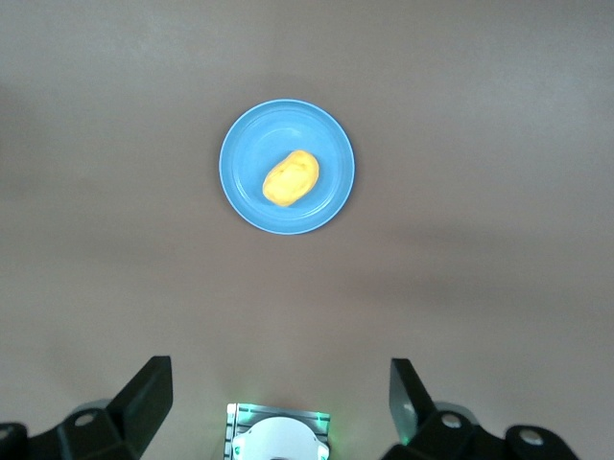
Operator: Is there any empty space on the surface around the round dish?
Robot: Yes, the surface around it is mostly bare.
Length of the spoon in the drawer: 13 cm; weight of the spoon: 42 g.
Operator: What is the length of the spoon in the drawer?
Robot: The spoon in the drawer is 13 cm long.
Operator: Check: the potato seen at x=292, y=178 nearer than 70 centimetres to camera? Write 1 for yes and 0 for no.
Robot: 1
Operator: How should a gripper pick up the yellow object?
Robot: Gently, across its narrower sides
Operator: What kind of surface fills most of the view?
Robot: A plain, smooth greyish-beige surface
